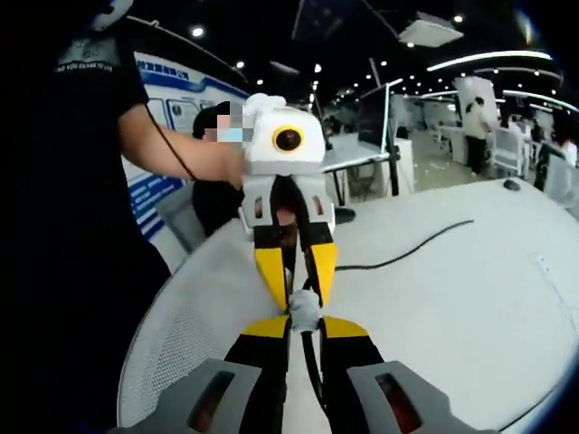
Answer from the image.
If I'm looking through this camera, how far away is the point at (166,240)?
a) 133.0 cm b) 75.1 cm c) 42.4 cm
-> a
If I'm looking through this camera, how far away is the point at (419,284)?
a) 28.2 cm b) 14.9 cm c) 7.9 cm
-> a
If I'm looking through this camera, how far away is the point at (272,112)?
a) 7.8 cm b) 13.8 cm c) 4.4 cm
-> b
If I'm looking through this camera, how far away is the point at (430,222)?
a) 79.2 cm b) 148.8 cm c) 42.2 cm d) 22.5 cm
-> c
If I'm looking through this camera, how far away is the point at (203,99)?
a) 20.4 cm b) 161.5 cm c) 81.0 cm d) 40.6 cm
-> b
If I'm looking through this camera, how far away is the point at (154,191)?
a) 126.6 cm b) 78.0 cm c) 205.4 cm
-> a
